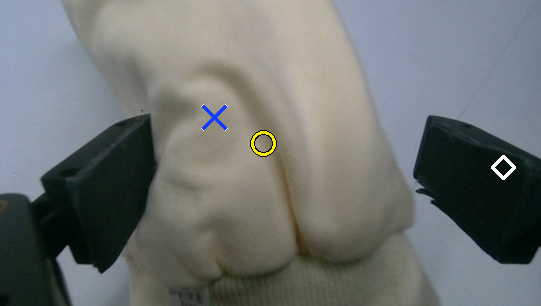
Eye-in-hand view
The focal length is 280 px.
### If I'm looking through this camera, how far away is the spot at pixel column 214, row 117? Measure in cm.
about 6 centimeters

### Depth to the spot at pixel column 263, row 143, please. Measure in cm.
about 7 centimeters

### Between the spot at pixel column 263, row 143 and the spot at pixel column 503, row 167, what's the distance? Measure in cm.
about 6 centimeters

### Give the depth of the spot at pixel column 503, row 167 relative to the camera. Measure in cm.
about 6 centimeters

